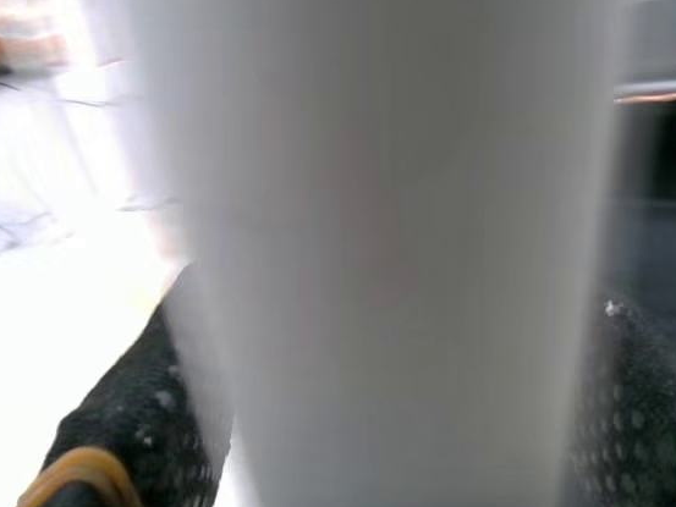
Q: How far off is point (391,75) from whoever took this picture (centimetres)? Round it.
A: Roughly 6 centimetres from the viewpoint.
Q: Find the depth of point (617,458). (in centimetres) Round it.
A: I'd estimate 7 centimetres.
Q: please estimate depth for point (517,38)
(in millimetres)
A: Around 60 millimetres.
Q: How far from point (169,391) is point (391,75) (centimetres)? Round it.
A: Close to 5 centimetres.
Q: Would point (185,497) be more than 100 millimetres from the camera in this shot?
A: No
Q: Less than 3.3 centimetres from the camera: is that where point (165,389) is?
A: No
